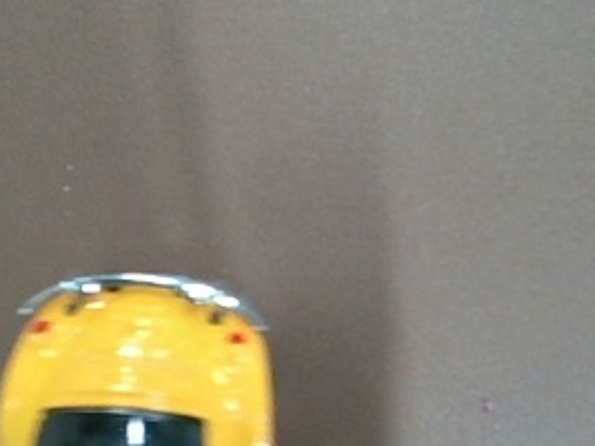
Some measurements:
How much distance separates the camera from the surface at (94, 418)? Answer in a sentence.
It's about 11.4 centimeters away.
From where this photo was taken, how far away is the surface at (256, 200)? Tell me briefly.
Estimated at 15.2 centimeters.
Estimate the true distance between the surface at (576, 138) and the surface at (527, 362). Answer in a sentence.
I get 4.0 centimeters.
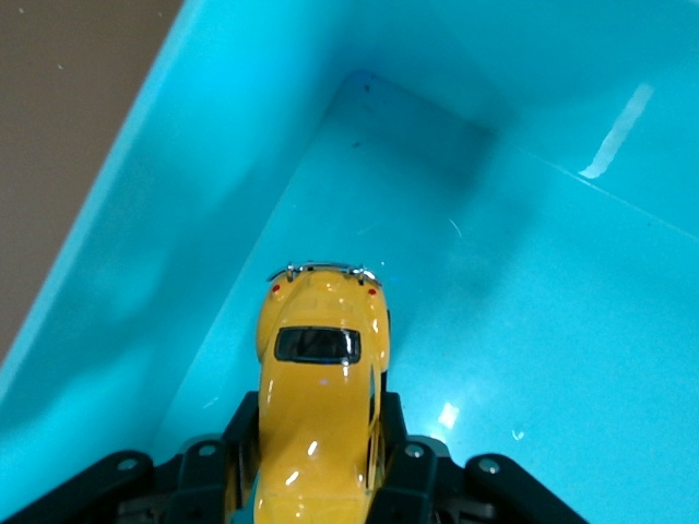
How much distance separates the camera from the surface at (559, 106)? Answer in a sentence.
It's about 15.3 centimeters away.
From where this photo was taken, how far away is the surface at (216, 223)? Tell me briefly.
Estimated at 15.5 centimeters.
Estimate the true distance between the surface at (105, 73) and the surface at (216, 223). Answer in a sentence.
I get 12.8 centimeters.
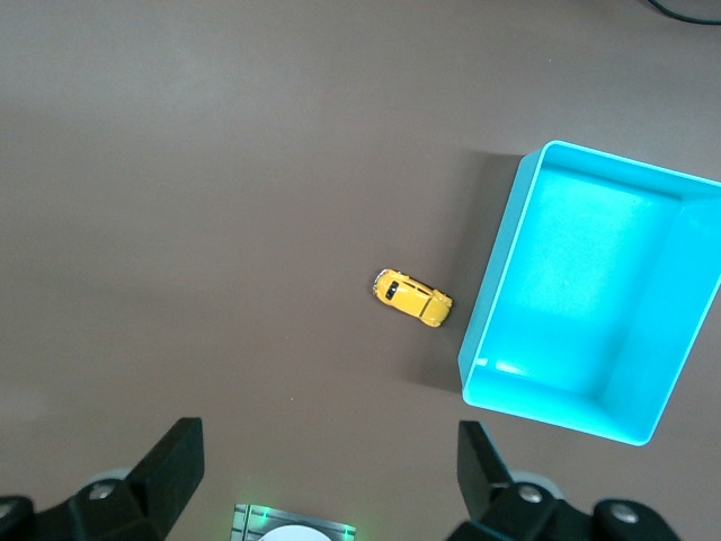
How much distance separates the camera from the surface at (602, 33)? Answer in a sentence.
It's about 53.1 centimeters away.
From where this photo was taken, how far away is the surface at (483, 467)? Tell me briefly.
Estimated at 11.7 centimeters.
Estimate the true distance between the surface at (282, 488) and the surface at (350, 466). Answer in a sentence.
I get 11.8 centimeters.
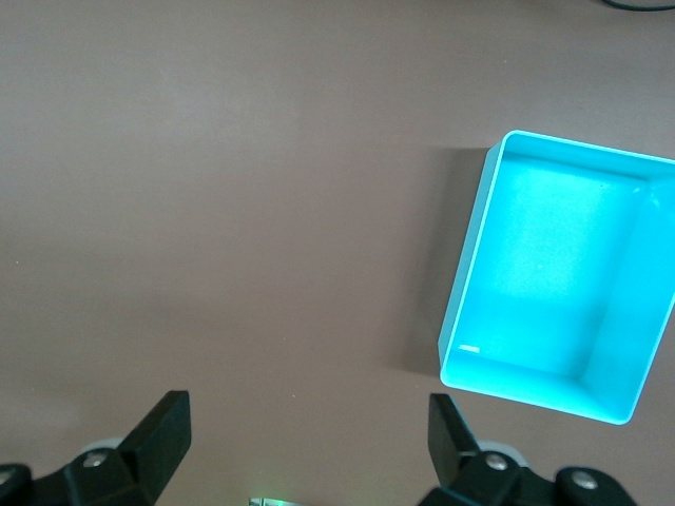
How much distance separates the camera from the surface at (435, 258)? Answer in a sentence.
It's about 59.2 centimeters away.
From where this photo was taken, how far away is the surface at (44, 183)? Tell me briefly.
Estimated at 62.8 centimeters.
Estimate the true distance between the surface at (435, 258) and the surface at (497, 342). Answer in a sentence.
I get 15.6 centimeters.
